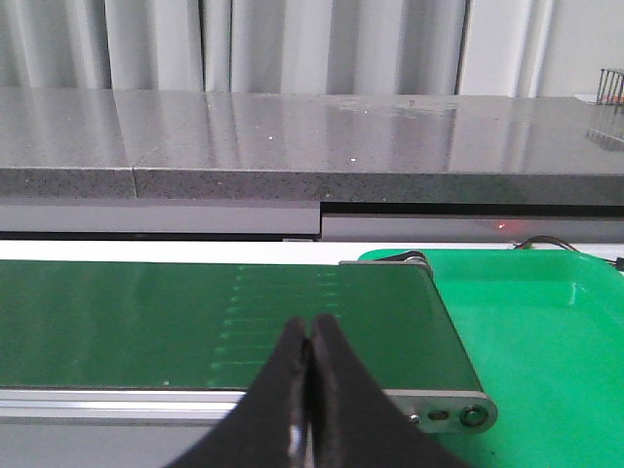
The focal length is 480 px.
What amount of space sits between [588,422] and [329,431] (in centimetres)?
34.8

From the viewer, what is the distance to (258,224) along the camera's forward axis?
606 millimetres

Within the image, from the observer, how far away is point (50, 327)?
32.9 centimetres

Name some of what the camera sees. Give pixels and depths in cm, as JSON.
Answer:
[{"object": "green tray", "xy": [546, 332], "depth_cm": 43.9}, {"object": "belt", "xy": [147, 323], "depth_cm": 33.5}]

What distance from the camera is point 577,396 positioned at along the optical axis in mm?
363

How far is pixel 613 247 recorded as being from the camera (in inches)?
23.69

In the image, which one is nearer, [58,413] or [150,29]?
[58,413]

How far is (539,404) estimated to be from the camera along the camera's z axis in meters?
0.36

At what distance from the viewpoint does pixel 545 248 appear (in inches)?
23.27

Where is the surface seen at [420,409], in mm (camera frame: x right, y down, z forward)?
(63, 106, 273)

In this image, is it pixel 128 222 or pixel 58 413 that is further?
pixel 128 222

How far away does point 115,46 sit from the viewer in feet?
3.54

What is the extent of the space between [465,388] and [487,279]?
26.5 cm

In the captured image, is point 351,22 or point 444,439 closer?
point 444,439

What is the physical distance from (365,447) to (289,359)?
28 millimetres

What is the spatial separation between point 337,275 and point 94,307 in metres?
0.19

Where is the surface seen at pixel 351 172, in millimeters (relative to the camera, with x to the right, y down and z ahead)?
(51, -61, 573)

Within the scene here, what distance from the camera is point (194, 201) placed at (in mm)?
590
